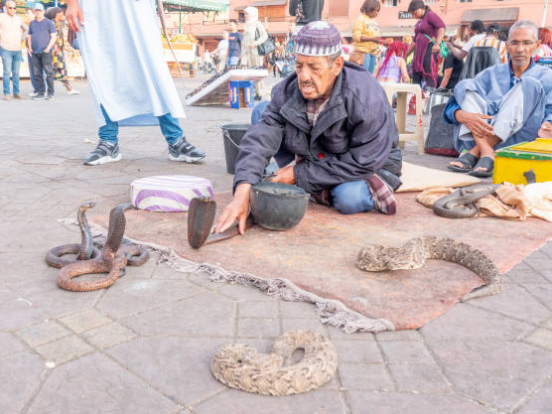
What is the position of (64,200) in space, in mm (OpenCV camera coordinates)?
(-1438, -47, 3691)

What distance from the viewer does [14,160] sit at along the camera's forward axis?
4.95m

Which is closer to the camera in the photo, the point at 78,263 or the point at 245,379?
the point at 245,379

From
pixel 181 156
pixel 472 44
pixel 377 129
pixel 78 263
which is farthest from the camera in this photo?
pixel 472 44

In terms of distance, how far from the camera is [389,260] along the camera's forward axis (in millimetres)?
2474

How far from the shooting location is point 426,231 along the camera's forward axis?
3228 millimetres

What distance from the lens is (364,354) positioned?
6.04 feet

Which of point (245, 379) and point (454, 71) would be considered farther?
point (454, 71)

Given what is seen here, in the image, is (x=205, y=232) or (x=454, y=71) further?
(x=454, y=71)

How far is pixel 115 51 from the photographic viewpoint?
15.5 feet

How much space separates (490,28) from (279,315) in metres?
7.94

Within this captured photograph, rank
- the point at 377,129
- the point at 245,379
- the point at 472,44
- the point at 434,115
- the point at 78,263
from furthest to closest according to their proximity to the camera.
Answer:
the point at 472,44 > the point at 434,115 > the point at 377,129 > the point at 78,263 > the point at 245,379

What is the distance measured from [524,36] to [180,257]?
3841 mm

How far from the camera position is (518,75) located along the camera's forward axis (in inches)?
199

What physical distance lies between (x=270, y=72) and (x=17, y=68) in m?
19.7

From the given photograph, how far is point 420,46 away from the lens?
358 inches

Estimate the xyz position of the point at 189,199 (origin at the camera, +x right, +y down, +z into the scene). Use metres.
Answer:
(-0.55, -0.05, 3.44)

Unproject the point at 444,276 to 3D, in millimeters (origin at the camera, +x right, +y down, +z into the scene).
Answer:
(789, 326, 2534)

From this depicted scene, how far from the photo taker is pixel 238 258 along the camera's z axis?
106 inches

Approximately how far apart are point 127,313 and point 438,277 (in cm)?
140

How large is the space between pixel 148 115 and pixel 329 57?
237 cm

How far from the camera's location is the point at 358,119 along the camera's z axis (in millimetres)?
3279

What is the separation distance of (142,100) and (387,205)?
251 centimetres
